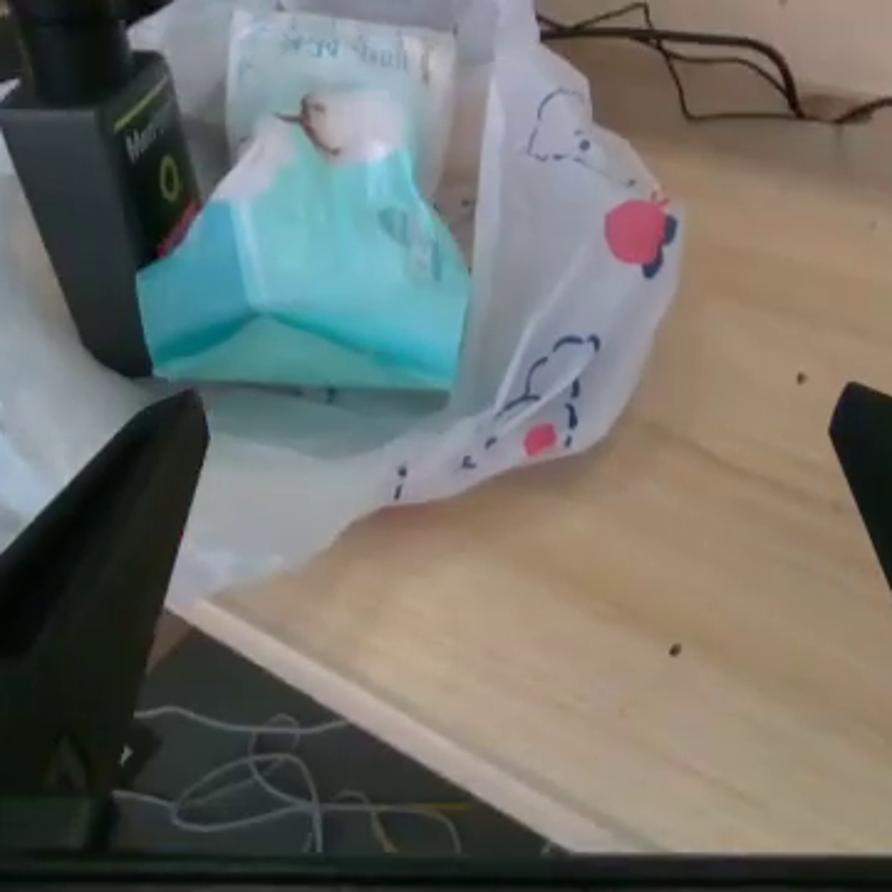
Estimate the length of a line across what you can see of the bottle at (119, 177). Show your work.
Real size ≈ 5.1 cm
Edges: (28, 201), (187, 161)
Apparent size = √((187 - 28)² + (201 - 161)²) = 164 px
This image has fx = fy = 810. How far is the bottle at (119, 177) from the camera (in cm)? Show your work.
Depth = focal length × real size / apparent size = 810 × 5.1 / 164 = 25.2 cm
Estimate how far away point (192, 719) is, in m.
1.174
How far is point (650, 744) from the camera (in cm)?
19.4
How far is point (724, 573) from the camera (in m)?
0.230
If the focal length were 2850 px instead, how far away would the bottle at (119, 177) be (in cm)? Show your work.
Depth = focal length × real size / apparent size = 2850 × 5.1 / 164 = 88.6 cm
